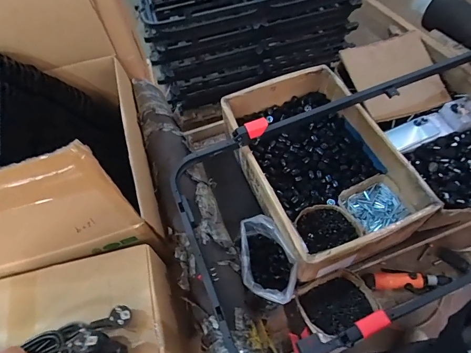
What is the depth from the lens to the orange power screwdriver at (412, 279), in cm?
84.2
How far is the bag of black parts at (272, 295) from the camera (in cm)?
78.6
